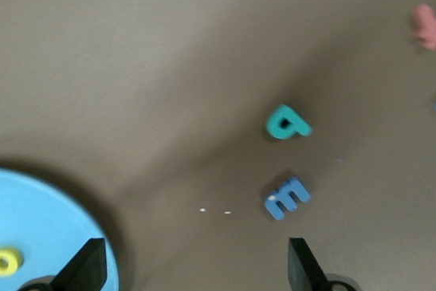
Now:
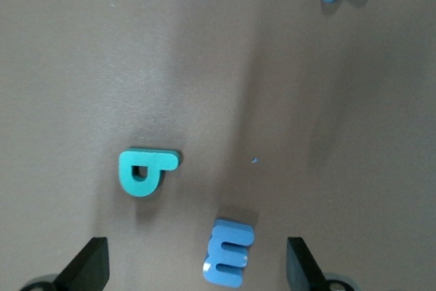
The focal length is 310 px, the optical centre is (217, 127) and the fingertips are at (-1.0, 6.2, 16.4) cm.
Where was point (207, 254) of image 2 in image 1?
[277, 190]
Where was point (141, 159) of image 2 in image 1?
[291, 117]
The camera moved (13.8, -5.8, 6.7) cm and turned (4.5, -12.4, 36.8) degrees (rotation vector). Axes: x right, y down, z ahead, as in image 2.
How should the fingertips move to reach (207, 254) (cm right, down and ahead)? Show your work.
In image 1: (277, 190)
Lens distortion: small
With the camera's turn undone = (277, 190) rotated by (-4.5, 12.4, -36.8) degrees = (385, 145)
Disparity in x = 385 - 207 = 178 px
Pixels from centre = 385 - 217 = 168 px
Depth = (focal length * move right - pixels from centre * move ahead) / disparity = (310 * 13.8 - 168 * 6.7) / 178 = (4278 - 1125.6) / 178 = 3152.4 / 178 = 17.7 cm
Right of the camera = (x - centre x) * depth / focal length = (207 - 217) * 17.7 / 310 = -0.6 cm
Down from the camera = (y - centre y) * depth / focal length = (254 - 127) * 17.7 / 310 = 7.3 cm
From the fingertips = (right, down, depth) - fingertips = (-0.6, 7.3, 17.7) - (-1.0, 6.2, 16.4) = (0.4, 1.1, 1.3) cm
Between the fingers? maybe
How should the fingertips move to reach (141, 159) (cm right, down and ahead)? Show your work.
In image 1: (291, 117)
Lens distortion: small
With the camera's turn undone = (291, 117) rotated by (-4.5, 12.4, -36.8) degrees = (346, 73)
Disparity in x = 346 - 141 = 205 px
Pixels from centre = 346 - 217 = 129 px
Depth = (focal length * move right - pixels from centre * move ahead) / disparity = (310 * 13.8 - 129 * 6.7) / 205 = (4278 - 864.3) / 205 = 3413.7 / 205 = 16.7 cm
Right of the camera = (x - centre x) * depth / focal length = (141 - 217) * 16.7 / 310 = -4.1 cm
Down from the camera = (y - centre y) * depth / focal length = (159 - 127) * 16.7 / 310 = 1.7 cm
From the fingertips = (right, down, depth) - fingertips = (-4.1, 1.7, 16.7) - (-1.0, 6.2, 16.4) = (-3.1, -4.5, 0.3) cm
Between the fingers? no
